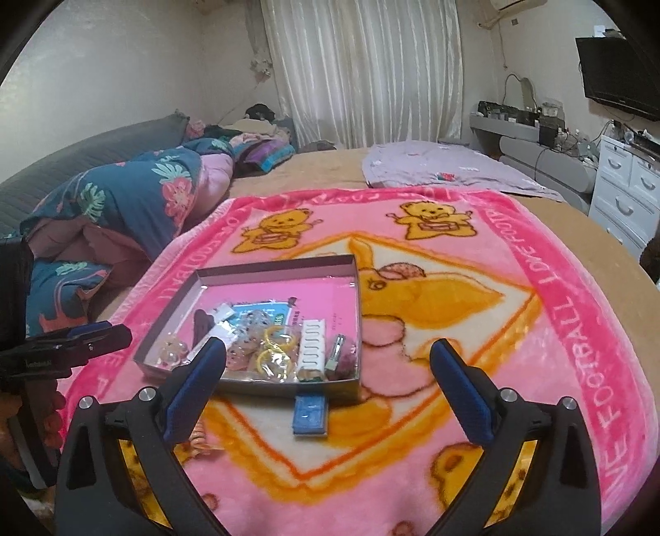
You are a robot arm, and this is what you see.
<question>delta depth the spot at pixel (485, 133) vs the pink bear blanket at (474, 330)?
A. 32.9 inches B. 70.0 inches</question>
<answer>B</answer>
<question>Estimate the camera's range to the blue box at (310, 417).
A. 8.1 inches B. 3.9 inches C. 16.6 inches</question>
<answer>A</answer>
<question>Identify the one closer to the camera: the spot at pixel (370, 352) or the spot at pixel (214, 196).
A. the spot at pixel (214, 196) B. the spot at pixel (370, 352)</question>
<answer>B</answer>
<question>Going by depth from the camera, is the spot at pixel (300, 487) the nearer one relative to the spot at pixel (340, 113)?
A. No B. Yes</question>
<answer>B</answer>
